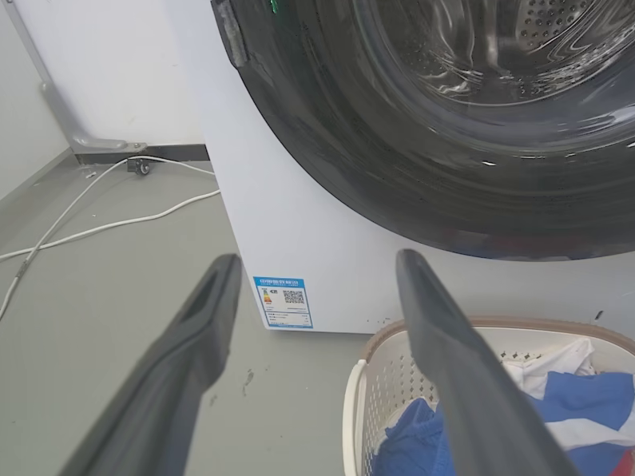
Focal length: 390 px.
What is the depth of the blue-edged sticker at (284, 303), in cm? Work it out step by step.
True size ≈ 6.6 cm
Opposite edges: (261, 303), (307, 303)
Size in the image = 307 − 261 = 46 px
Distance from the camera = focal length × true size ÷ size in the image = 390 × 6.6 ÷ 46 = 56.0 cm
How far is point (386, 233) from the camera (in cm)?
43.5
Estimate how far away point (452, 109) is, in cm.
36.6
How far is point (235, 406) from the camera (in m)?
0.53
